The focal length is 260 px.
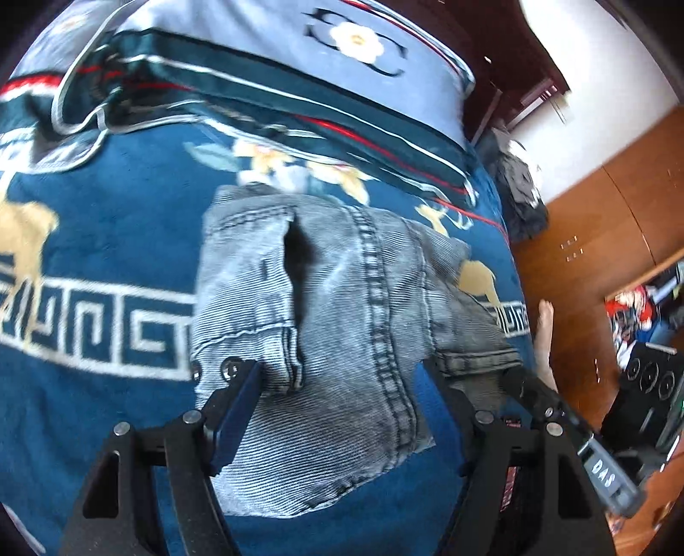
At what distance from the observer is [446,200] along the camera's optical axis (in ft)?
1.33

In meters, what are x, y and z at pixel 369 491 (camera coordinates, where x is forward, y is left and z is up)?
(0.170, -0.026, -0.163)

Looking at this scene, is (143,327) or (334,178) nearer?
(143,327)

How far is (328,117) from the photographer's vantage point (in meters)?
0.30

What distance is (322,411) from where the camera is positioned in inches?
4.32

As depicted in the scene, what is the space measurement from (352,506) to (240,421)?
0.494ft

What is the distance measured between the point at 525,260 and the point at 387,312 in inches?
64.23

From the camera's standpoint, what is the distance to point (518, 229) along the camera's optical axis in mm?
727

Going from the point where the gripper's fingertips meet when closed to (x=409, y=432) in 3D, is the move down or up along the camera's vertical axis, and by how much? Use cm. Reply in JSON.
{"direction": "down", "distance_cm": 3.2}

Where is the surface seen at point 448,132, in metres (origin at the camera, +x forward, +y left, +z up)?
(0.361, -0.190, 0.277)

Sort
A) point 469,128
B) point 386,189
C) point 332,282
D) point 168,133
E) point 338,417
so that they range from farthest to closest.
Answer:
point 469,128 → point 386,189 → point 168,133 → point 332,282 → point 338,417

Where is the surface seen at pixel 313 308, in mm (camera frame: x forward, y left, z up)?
(128, 12, -7)

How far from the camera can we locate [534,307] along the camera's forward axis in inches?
48.67

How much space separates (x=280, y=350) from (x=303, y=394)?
0.02m

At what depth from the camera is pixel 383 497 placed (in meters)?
0.17

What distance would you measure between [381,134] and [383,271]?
29.7 cm

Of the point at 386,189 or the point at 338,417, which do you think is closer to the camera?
the point at 338,417

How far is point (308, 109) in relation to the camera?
0.942 ft

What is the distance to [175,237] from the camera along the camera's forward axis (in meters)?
0.18

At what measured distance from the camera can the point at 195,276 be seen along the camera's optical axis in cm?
17.8

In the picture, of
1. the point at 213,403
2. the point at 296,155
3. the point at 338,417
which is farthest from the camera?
the point at 296,155

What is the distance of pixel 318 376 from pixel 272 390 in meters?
0.02

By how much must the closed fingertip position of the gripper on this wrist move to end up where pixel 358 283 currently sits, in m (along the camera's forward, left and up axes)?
(0.004, -0.011, 0.040)

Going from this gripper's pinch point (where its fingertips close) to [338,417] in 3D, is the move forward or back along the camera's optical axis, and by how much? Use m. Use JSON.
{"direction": "back", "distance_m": 0.021}

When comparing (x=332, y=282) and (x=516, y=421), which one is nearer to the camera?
(x=332, y=282)

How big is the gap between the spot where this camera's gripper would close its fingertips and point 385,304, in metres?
0.04

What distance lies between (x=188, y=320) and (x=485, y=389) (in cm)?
19.8
